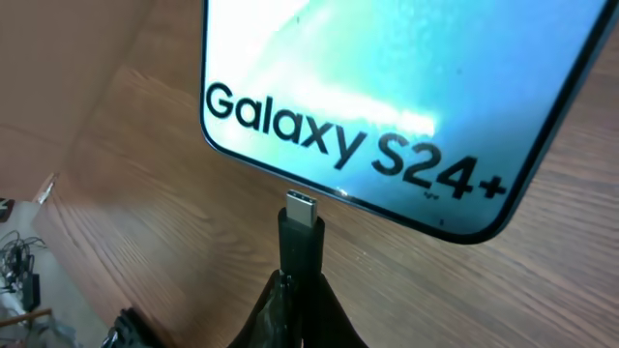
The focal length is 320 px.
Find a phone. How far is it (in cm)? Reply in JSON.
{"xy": [392, 101], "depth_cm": 5.8}
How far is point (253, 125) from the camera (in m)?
0.073
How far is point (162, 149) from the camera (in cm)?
59.8
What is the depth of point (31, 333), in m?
1.949
